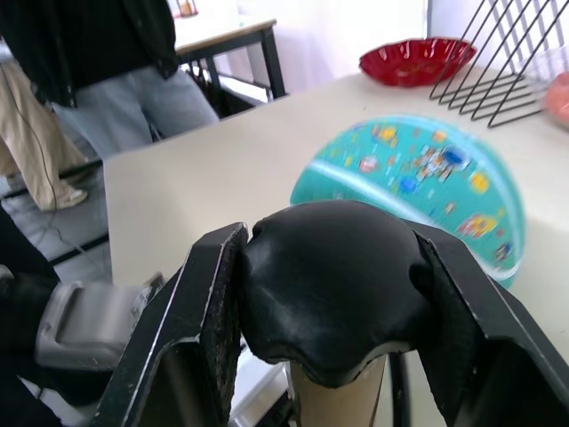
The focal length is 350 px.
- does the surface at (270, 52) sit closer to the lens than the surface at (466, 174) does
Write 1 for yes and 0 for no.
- 0
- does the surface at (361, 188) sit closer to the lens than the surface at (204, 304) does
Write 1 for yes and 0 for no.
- 0
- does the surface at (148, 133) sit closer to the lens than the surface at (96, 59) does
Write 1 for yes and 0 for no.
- 0
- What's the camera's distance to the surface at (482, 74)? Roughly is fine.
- Approximately 24 inches.
